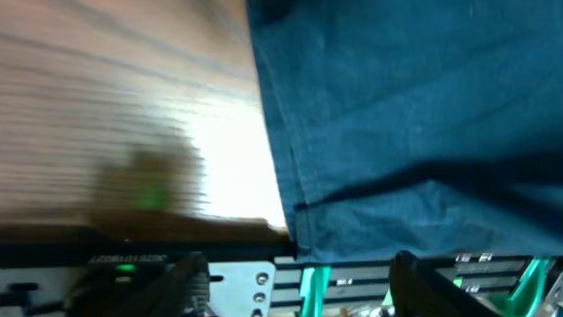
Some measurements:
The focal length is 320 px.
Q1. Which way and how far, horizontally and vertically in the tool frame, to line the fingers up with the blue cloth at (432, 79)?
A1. right by 3.7 in / up by 0.9 in

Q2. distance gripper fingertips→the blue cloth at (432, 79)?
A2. 7.1 in

